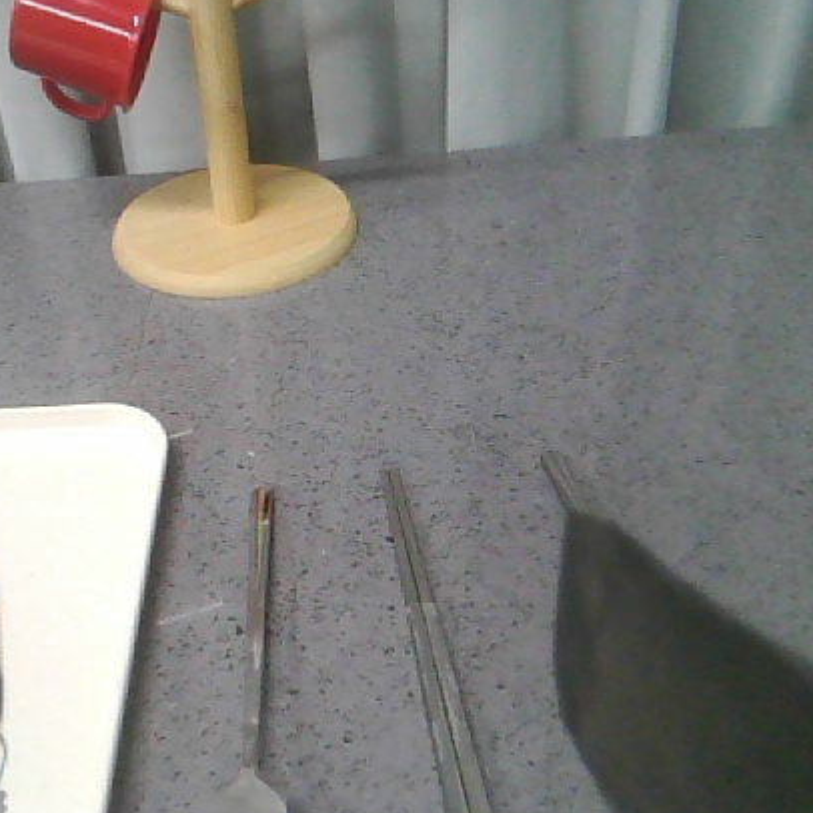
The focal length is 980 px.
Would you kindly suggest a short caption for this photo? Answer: Utensils and a mug stand on a speckled grey counter
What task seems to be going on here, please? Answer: A gripper seems to be picking up or setting down metal utensils beside a white tray.
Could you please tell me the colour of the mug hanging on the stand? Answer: The mug is red.
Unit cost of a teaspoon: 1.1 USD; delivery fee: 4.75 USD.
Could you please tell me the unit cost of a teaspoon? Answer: 1.1 USD
Sideways and up-down adjustment to point the claw at the spot seen at (261, 623)? Answer in a sentence. Answer: Lining the jaws up with the spot seen at (261, 623) requires a translation of 0.6 centimetres left and 15.0 centimetres down.
